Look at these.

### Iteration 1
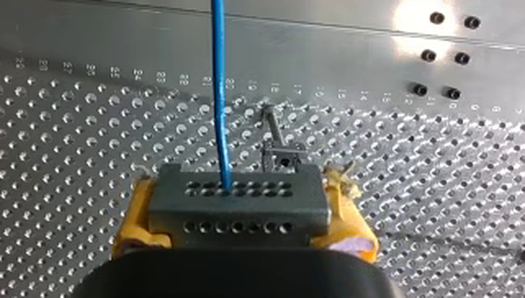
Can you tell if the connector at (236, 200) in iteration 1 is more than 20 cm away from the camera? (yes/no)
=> No
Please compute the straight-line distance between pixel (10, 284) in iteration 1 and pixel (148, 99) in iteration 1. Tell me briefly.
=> Straight line: 24.6 cm.

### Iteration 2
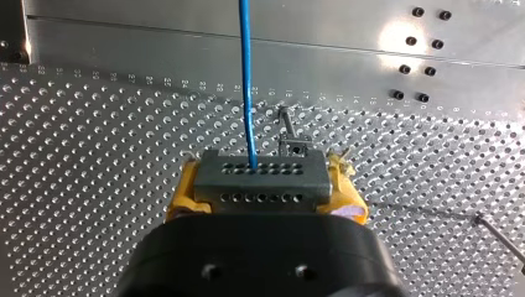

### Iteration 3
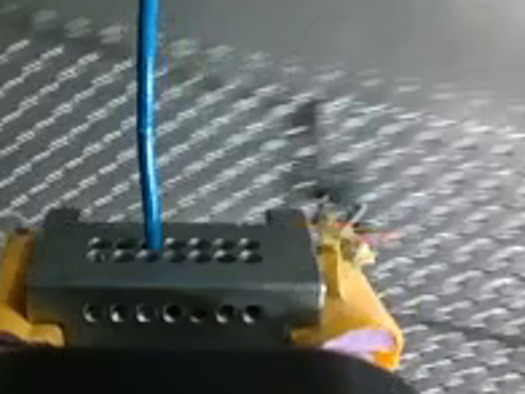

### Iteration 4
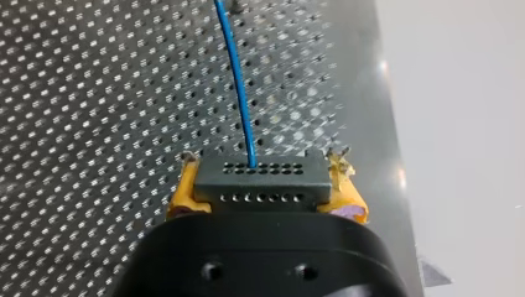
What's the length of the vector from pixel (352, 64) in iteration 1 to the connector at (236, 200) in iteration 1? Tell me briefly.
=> roughly 33.7 cm

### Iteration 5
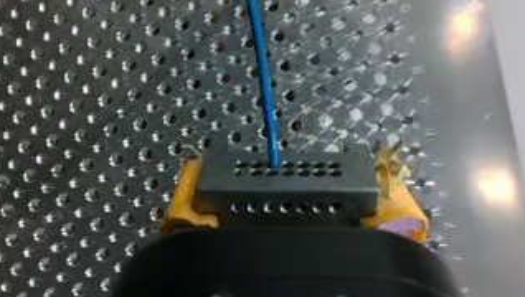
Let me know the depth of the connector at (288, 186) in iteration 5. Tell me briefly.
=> Depth: 11.4 cm.
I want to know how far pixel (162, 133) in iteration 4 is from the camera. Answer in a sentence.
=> It's about 37.5 cm away.
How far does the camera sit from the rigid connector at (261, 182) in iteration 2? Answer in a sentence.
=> The camera is 11.6 cm from the rigid connector at (261, 182) in iteration 2.
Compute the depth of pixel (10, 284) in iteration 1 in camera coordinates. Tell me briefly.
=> 48.7 cm.
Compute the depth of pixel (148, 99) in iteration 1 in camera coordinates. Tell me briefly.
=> Close to 43.2 cm.
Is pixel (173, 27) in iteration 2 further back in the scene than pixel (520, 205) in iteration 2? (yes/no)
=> No
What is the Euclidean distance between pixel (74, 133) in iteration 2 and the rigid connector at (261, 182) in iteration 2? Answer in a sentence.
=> It's about 40.1 cm.
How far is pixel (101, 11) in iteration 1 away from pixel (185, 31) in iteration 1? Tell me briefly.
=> Somewhere around 7.0 cm.
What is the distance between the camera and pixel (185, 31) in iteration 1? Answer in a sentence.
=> The depth is 41.5 cm.
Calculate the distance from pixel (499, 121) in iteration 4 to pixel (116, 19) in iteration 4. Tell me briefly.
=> Around 39.1 cm.
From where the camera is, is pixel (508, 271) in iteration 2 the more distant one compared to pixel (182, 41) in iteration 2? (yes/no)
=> Yes
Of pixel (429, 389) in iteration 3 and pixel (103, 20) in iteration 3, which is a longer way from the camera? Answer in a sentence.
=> I'd go with pixel (429, 389) in iteration 3.
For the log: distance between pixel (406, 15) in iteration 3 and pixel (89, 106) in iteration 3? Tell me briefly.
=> 17.8 cm or so.
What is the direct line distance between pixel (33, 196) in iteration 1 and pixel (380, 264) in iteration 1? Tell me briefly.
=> Approximately 35.0 cm.
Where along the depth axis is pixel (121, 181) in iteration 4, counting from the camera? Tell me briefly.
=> 37.7 cm or so.
